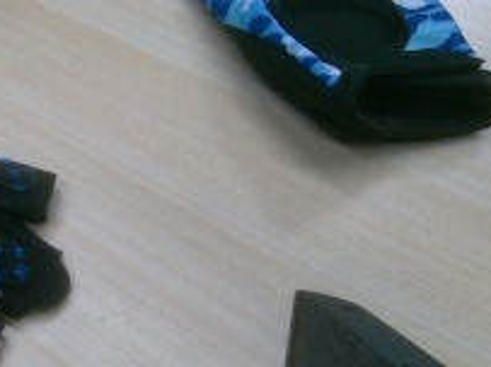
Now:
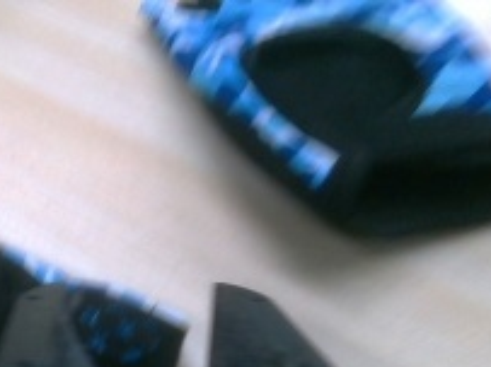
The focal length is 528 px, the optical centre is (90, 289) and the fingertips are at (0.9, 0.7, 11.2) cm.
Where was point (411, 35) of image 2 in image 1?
out of view
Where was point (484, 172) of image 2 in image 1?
[452, 93]
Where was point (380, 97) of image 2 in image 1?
[375, 40]
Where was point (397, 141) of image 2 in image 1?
[391, 64]
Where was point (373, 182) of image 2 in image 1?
[371, 89]
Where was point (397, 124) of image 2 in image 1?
[390, 54]
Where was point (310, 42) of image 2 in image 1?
out of view
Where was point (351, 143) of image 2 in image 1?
[355, 64]
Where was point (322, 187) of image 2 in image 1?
[336, 85]
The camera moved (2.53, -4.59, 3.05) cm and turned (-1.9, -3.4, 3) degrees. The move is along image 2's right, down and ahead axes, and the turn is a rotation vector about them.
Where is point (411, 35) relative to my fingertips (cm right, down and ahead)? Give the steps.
Same point in image 1: out of view, so can't triangulate
Depth by eye ~ 15.2 cm
Right of the camera = (x - centre x) * depth / focal length = (411 - 90) * 15.2 / 528 = 9.2 cm
Down from the camera = (y - centre y) * depth / focal length = (35 - 289) * 15.2 / 528 = -7.3 cm
From the fingertips = (right, down, depth) - fingertips = (9.2, -7.3, 15.2) - (0.9, 0.7, 11.2) = (8.3, -8.0, 4.0) cm
Between the fingers? no
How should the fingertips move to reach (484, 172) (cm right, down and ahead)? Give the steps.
Same point in image 1: (452, 93)
Lens distortion: small
Corrected for the turn = (452, 93) rotated by (1.9, 3.4, -3) degrees = (494, 43)
Disparity in y = 43 - 172 = -129 px
Pixels from centre = 43 - 289 = -246 px
Depth = (focal length * move down - pixels from centre * move ahead) / disparity = (528 * (-4.59) - (-246) * 3.05) / (-129) = (-2423.52 - (-750.3)) / (-129) = -1673.22 / (-129) = 13.0 cm
Right of the camera = (x - centre x) * depth / focal length = (484 - 90) * 13.0 / 528 = 9.7 cm
Down from the camera = (y - centre y) * depth / focal length = (172 - 289) * 13.0 / 528 = -2.9 cm
From the fingertips = (right, down, depth) - fingertips = (9.7, -2.9, 13.0) - (0.9, 0.7, 11.2) = (8.8, -3.6, 1.8) cm
Between the fingers? no
